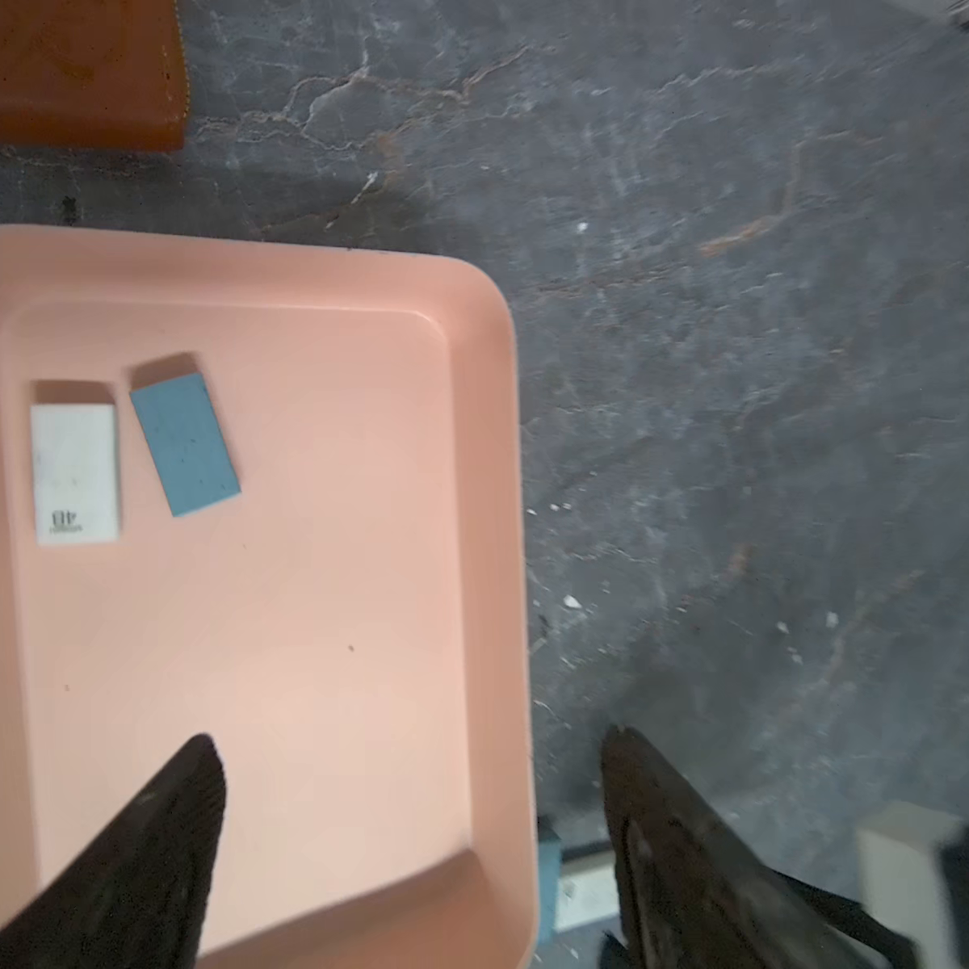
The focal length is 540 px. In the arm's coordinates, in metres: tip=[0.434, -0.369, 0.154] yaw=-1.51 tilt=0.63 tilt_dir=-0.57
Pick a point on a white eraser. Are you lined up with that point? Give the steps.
White eraser: pixel (69, 429)
Going straight down, the gripper lands at: (286, 610)
Error right in the picture: about -0.072 m
Error up in the picture: about 0.064 m
Picture right, in the arm's axes = (cos(yaw), sin(yaw)) = (cos(-1.51), sin(-1.51)) = (0.061, -0.998)
Picture up, in the arm's axes = (-sin(yaw), cos(yaw)) = (0.998, 0.061)
Move = error right * picture right + error up * picture up = -0.072 * (0.061, -0.998) + 0.064 * (0.998, 0.061) = (0.059, 0.076) m
Goal = tip + move = (0.434, -0.369) + (0.059, 0.076) = (0.493, -0.293) m
Distance to move = sqrt(0.059^2 + 0.076^2) = 0.096 m
Lined up (within 0.02 m)? 0.096 >= 0.02, so no
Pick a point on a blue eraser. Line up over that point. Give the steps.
Blue eraser: pixel (177, 418)
Going straight down, the gripper lands at: (286, 610)
Error right in the picture: about -0.040 m
Error up in the picture: about 0.068 m
Picture right, in the arm's axes = (cos(yaw), sin(yaw)) = (cos(-1.51), sin(-1.51)) = (0.061, -0.998)
Picture up, in the arm's axes = (-sin(yaw), cos(yaw)) = (0.998, 0.061)
Move = error right * picture right + error up * picture up = -0.040 * (0.061, -0.998) + 0.068 * (0.998, 0.061) = (0.065, 0.044) m
Goal = tip + move = (0.434, -0.369) + (0.065, 0.044) = (0.499, -0.325) m
Distance to move = sqrt(0.065^2 + 0.044^2) = 0.078 m
Lined up before the move (within 0.02 m)? 0.078 >= 0.02, so no
